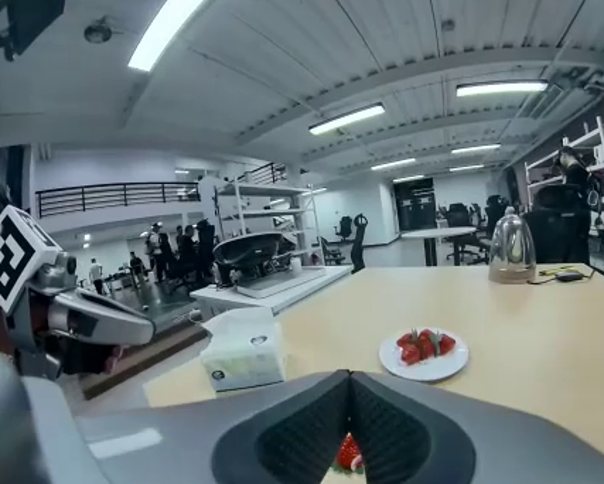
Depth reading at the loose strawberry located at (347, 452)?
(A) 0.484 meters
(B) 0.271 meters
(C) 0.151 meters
(C) 0.151 meters
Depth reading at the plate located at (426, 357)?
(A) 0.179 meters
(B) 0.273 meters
(B) 0.273 meters
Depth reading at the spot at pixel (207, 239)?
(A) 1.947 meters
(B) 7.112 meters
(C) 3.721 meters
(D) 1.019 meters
(C) 3.721 meters
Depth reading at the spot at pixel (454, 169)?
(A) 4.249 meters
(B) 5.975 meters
(A) 4.249 meters
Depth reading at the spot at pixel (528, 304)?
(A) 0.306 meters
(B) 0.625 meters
(A) 0.306 meters
